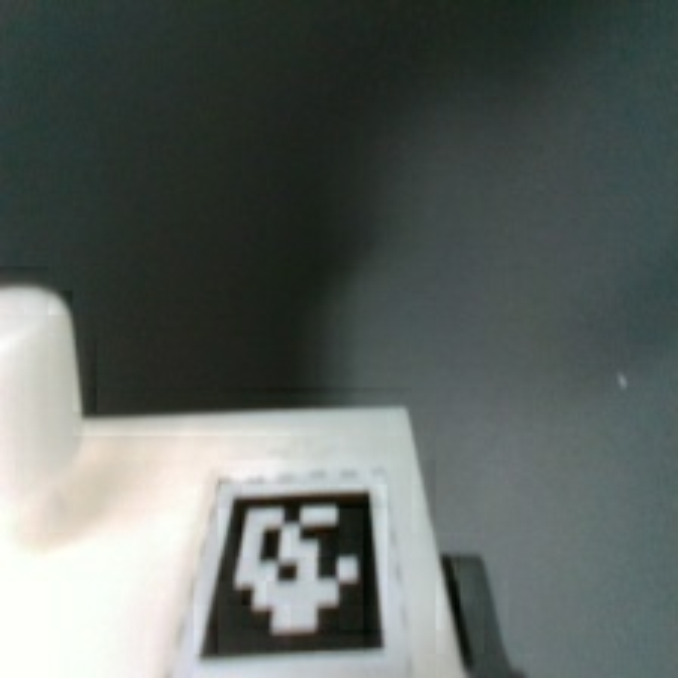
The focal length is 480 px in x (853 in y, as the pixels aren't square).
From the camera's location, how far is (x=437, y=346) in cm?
11.9

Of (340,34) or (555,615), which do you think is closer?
(340,34)

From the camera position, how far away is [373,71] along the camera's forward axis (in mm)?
105

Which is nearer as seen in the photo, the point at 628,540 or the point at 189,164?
the point at 189,164

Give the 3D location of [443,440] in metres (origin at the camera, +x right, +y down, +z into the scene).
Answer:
(0.026, 0.016, 0.124)

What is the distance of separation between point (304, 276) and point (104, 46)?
5.0 centimetres

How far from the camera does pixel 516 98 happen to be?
0.109m

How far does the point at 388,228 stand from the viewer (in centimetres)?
11.2

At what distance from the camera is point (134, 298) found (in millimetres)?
111

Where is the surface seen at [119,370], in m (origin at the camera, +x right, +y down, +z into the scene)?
(-0.053, 0.005, 0.114)

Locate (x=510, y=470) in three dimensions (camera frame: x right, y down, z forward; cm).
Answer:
(4.4, 2.1, 12.8)

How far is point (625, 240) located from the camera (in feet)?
0.386

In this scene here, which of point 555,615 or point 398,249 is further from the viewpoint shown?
point 555,615

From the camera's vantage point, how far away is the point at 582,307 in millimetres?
120

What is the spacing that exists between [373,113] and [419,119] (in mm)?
10

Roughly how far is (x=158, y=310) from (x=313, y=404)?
0.039 metres

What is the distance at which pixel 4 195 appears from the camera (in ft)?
0.341

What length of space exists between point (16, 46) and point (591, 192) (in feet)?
0.422

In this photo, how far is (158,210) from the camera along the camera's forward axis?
107 millimetres
